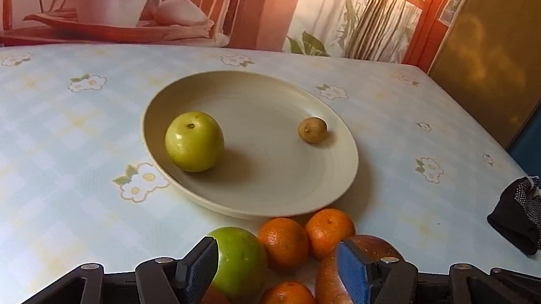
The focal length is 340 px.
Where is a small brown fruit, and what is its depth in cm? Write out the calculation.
Position in the image: (312, 129)
Edge pixels: (297, 130), (327, 130)
Span in the image = 327 - 297 = 30 px
Real span: about 2.9 cm
Depth = focal length * real span / span in the image = 340 * 2.9 / 30 = 32.9 cm
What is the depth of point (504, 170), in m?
0.421
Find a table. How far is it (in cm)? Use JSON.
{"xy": [35, 176], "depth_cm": 22.5}
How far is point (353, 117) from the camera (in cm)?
40.4
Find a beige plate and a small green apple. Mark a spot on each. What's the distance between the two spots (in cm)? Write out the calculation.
Beige plate: pixel (283, 185), depth: about 28.6 cm
Small green apple: pixel (194, 141), depth: about 24.5 cm
Offset in the image plane: about 7.5 cm
Depth offset = 28.6 - 24.5 = 4.1 cm
Distance = sqrt(offset in the image plane^2 + depth offset^2) = sqrt(7.5^2 + 4.1^2) = 8.5 cm
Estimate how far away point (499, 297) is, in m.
0.071
